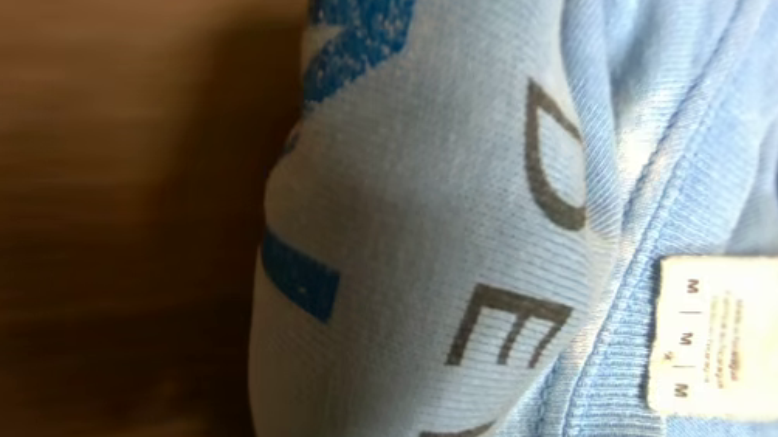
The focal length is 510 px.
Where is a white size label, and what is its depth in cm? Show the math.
Pixel: (743, 340)
Endpoints: (752, 421), (754, 258)
Size in the image = √((754 - 752)² + (421 - 258)²) = 163 px
Physical size ≈ 5.0 cm
Depth = focal length × physical size / size in the image = 510 × 5.0 / 163 = 15.6 cm
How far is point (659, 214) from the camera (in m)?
0.146
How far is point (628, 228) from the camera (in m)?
0.147
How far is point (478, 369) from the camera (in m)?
0.069
